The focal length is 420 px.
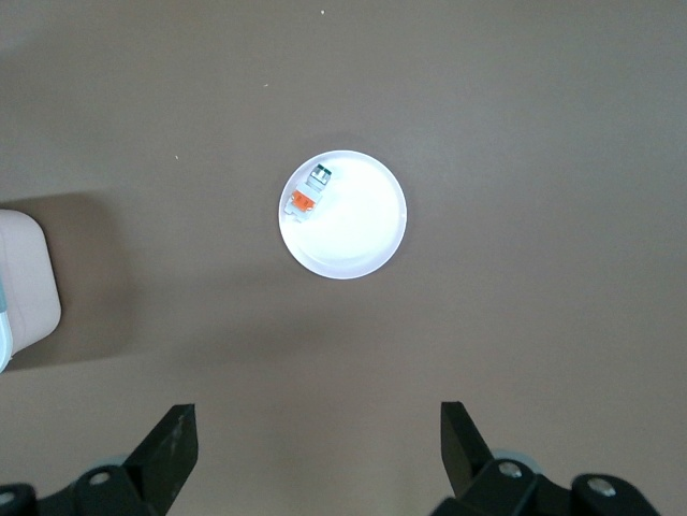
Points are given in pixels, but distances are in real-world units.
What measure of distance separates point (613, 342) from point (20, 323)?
83.8 centimetres

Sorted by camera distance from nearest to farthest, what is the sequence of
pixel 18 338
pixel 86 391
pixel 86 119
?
pixel 18 338 < pixel 86 119 < pixel 86 391

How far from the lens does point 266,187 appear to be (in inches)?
24.09

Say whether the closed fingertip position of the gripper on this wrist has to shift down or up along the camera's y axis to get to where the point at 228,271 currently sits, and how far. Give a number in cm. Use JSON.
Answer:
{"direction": "up", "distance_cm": 4.2}

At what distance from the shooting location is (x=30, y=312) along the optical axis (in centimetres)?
55.6

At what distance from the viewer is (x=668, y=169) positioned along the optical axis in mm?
597

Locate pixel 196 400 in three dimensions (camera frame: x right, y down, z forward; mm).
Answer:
(-235, 222, 653)

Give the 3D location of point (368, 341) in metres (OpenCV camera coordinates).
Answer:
(0.035, 0.125, 0.636)

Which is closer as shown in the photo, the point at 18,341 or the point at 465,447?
the point at 465,447

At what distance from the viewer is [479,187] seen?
1.988ft

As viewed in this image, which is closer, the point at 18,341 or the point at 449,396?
the point at 18,341

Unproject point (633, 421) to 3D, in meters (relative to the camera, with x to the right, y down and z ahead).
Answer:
(0.450, 0.254, 0.644)

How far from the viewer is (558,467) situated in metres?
0.655

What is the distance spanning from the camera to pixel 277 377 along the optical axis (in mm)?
646

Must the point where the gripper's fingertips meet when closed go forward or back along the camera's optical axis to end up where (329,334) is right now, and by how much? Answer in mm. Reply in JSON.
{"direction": "forward", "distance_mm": 473}

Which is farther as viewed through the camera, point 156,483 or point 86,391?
point 86,391

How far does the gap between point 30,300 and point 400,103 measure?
580mm

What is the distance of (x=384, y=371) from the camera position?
0.641 metres

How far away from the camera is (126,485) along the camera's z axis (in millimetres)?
101

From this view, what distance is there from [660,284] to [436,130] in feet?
1.341

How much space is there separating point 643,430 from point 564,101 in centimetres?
52.0

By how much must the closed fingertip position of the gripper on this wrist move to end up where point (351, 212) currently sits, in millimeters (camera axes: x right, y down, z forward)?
(19, -129, 447)

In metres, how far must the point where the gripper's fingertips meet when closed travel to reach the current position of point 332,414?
0.521

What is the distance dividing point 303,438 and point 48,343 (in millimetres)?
427

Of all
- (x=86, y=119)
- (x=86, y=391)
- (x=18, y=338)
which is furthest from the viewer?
(x=86, y=391)

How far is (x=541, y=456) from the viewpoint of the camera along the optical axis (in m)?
0.653

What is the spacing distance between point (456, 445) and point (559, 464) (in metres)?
0.668
